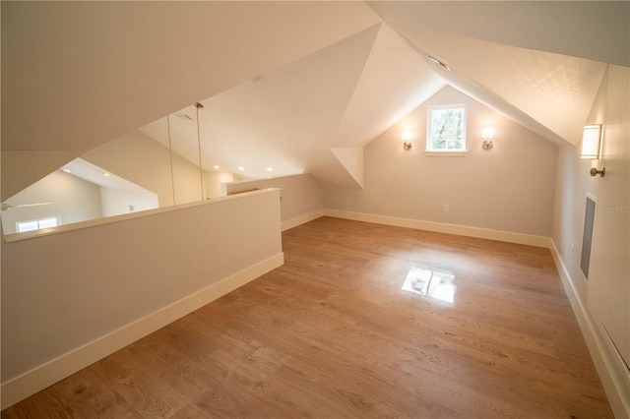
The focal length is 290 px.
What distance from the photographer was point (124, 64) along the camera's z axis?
1672 millimetres

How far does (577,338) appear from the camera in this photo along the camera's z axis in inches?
91.8

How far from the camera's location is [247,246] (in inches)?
132

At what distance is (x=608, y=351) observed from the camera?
182 centimetres

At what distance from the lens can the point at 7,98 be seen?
1492mm

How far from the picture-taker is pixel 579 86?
6.95 ft

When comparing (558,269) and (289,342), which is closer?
(289,342)

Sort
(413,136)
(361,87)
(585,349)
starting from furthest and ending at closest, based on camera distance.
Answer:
(413,136), (361,87), (585,349)

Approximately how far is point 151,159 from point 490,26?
23.4 ft

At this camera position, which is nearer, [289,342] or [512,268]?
[289,342]

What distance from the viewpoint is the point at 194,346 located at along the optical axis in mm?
2293

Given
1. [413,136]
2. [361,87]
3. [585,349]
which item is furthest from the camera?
[413,136]

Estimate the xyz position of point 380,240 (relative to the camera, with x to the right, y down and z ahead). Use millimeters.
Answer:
(1103, 523, 4898)

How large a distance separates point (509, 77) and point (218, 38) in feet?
7.32

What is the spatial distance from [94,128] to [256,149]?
3.59 m

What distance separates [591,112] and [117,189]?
365 inches

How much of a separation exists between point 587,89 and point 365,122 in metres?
2.73

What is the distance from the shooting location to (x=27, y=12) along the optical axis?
1179 millimetres

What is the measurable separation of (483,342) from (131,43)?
123 inches

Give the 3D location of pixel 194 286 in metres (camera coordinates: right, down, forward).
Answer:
(-1.16, 0.74, 2.80)

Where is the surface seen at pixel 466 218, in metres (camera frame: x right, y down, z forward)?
(2.63, 0.16, 5.05)

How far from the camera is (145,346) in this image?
2.29 meters

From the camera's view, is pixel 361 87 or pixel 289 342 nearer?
pixel 289 342
